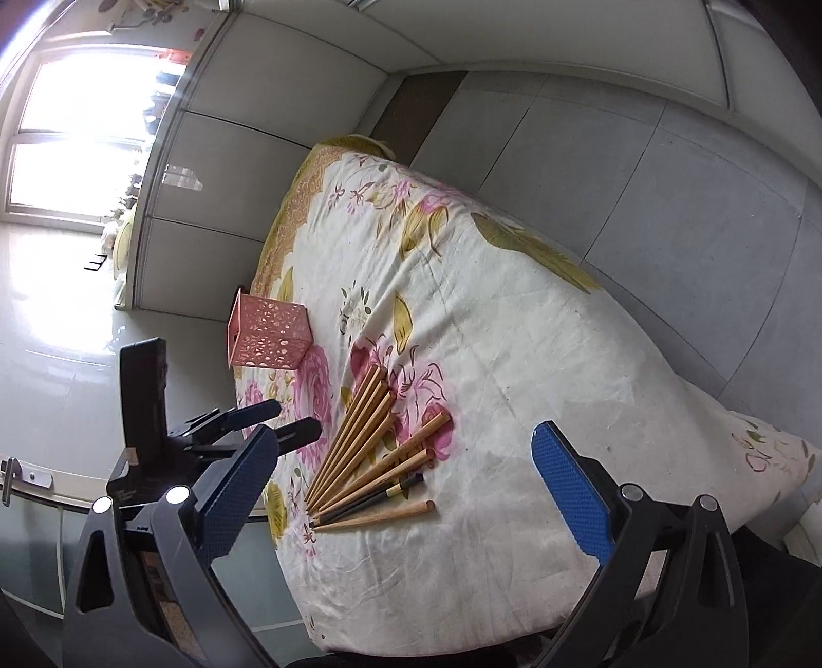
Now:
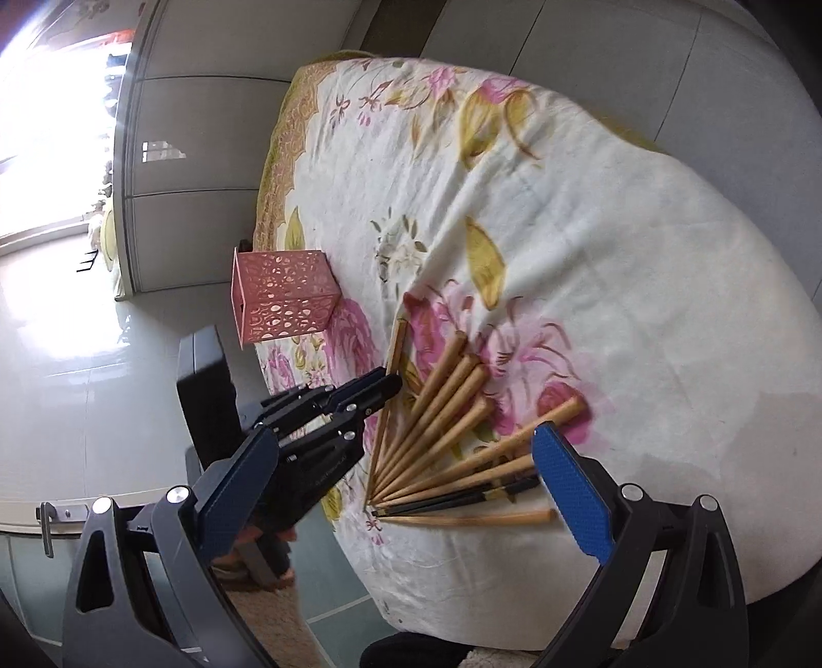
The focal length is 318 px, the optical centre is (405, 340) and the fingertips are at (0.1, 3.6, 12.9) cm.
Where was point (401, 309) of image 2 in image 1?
[350, 355]
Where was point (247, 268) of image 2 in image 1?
[245, 307]
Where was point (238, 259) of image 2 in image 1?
[240, 297]
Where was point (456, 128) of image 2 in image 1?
[402, 229]
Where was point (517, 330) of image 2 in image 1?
[414, 368]
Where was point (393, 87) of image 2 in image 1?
[374, 187]
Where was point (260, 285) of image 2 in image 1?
[253, 322]
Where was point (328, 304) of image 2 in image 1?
[301, 348]
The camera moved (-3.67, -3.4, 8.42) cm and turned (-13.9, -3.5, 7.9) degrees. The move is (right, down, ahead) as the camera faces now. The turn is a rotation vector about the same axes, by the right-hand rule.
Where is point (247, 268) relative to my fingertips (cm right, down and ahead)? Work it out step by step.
In image 1: (245, 307)
Lens distortion: too large to triangulate
Estimated depth ≈ 27.8 cm
Right of the camera ≈ -15.5 cm
Down from the camera ≈ -7.0 cm
From the fingertips = (right, down, depth) - fingertips = (-15.5, -7.0, 27.8) - (0.1, 3.6, 12.9) = (-15.6, -10.6, 14.9) cm
If I closed now, would that point be between the fingertips? no
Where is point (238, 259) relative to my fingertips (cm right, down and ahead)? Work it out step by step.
In image 1: (240, 297)
Lens distortion: too large to triangulate
Estimated depth ≈ 27.6 cm
Right of the camera ≈ -16.6 cm
Down from the camera ≈ -8.0 cm
From the fingertips = (right, down, depth) - fingertips = (-16.6, -8.0, 27.6) - (0.1, 3.6, 12.9) = (-16.7, -11.6, 14.7) cm
If I closed now, would that point be between the fingertips? no
